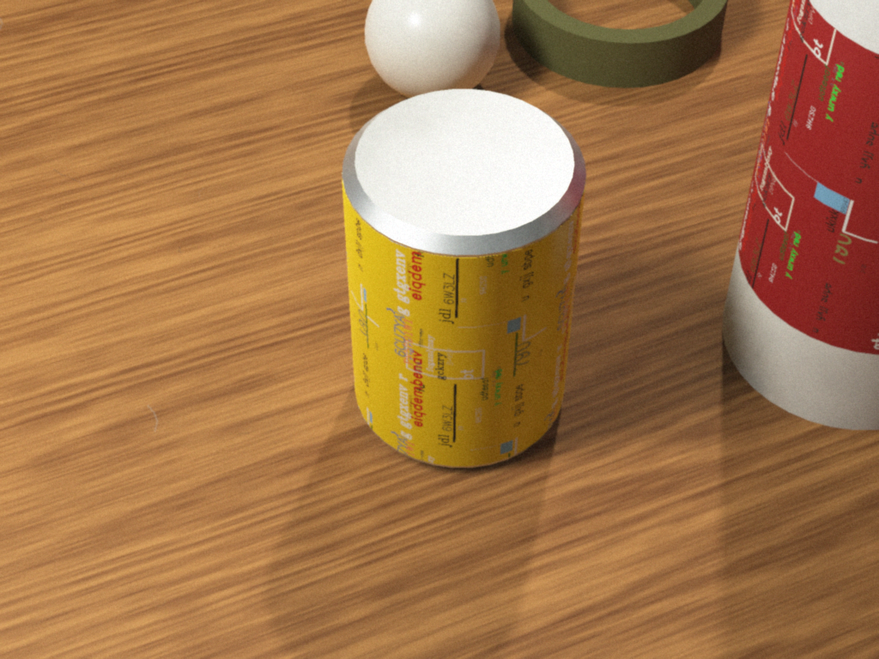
The distance from the camera to the can at (x=462, y=273) comes out to 43.1 cm.
Between the spot at pixel (x=308, y=648) and the can at (x=462, y=273), the distance is 12.8 cm.
The camera sees the spot at pixel (x=439, y=300) at a depth of 44.1 cm.
The z-distance from the camera to the spot at pixel (x=459, y=60) is 60.1 cm.
From the spot at pixel (x=416, y=311) to the spot at pixel (x=458, y=248) it is 3.1 cm.
The depth of the spot at pixel (x=853, y=303) is 47.4 cm.
The depth at the spot at pixel (x=416, y=311) is 44.7 cm.
The real-world distance between the spot at pixel (x=483, y=410) and the spot at pixel (x=853, y=303) is approximately 12.3 cm.
